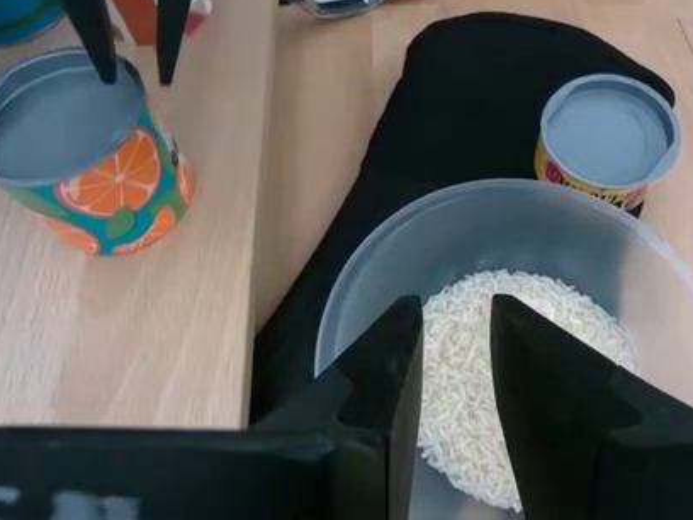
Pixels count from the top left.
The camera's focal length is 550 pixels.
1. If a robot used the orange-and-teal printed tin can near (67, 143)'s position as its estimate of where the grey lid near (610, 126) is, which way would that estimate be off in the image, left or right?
left
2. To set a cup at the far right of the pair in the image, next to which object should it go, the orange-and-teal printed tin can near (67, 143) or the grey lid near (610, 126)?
the grey lid
